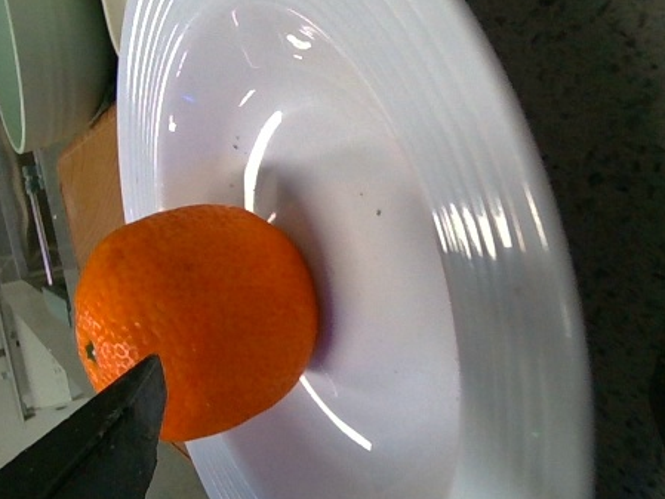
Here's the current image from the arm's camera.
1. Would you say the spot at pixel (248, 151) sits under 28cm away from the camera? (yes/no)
Yes.
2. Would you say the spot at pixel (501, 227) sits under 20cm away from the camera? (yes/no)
Yes.
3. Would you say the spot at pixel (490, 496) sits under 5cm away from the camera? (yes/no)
No.
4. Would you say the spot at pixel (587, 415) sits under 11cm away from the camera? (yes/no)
Yes.
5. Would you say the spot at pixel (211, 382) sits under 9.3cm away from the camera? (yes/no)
No.
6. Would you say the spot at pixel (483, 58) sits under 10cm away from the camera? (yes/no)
Yes.
